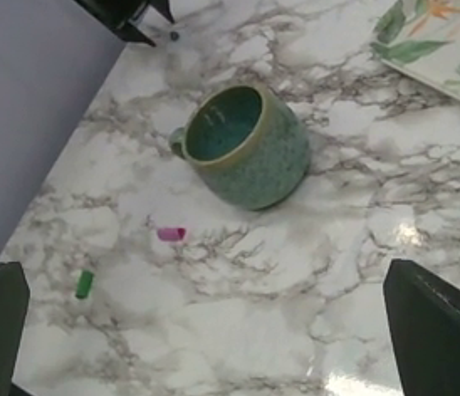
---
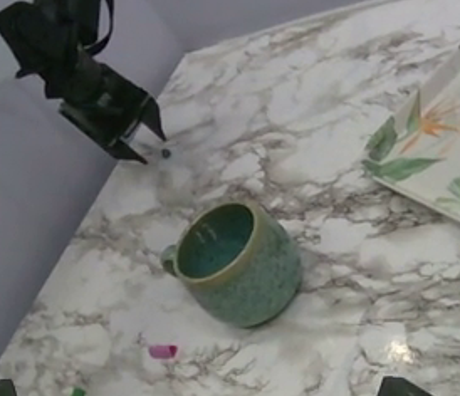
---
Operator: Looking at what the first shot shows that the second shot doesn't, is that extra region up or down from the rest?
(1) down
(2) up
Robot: 1
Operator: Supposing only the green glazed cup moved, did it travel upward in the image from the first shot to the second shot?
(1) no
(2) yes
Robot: 1
